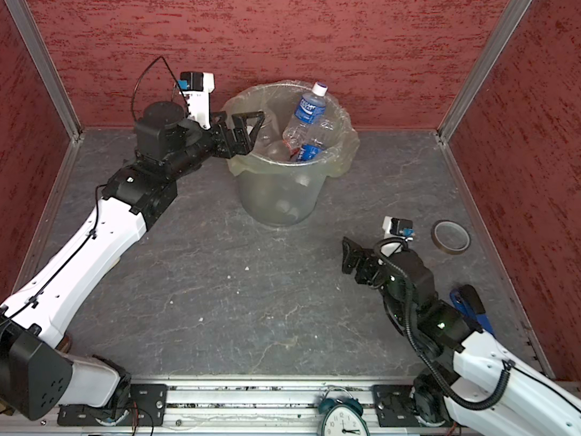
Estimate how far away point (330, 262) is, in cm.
95.6
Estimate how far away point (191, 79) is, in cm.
60.6
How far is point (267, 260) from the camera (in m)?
0.959
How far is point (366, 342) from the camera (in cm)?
83.9
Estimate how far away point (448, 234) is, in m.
1.008
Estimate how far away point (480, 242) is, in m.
1.021
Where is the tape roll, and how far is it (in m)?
(451, 236), 1.003 m
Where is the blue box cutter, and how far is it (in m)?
(467, 298), 0.854 m
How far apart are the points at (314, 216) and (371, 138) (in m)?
0.354
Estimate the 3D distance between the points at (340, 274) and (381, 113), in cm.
53.9
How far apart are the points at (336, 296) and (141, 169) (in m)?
0.578
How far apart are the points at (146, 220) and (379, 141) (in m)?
0.900
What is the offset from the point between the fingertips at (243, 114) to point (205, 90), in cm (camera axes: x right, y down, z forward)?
-6.0, -2.6, -8.8
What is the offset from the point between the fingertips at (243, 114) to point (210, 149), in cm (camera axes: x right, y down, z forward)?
-5.2, 6.7, -7.9
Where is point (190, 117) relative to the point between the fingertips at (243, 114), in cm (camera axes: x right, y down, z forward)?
-8.5, 1.7, -8.7
